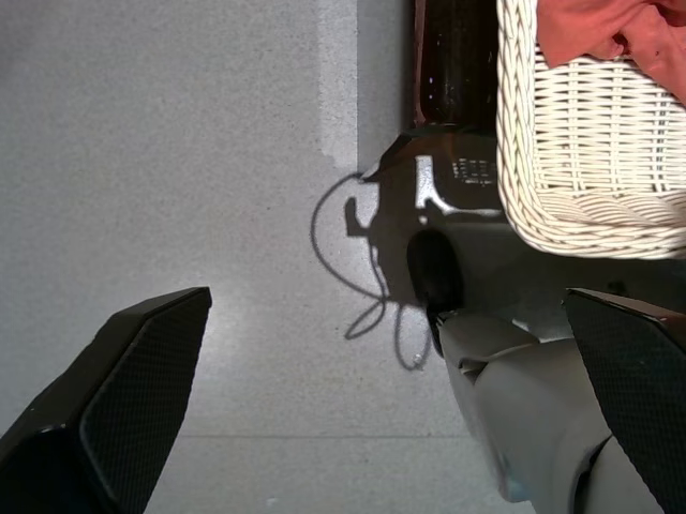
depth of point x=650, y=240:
22.1 centimetres
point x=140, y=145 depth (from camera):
63.5 centimetres
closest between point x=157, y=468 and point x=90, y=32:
point x=157, y=468
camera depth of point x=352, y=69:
57.8 centimetres
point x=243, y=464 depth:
65.0 centimetres
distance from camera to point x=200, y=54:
60.9 centimetres
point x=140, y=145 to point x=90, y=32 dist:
18.9 centimetres
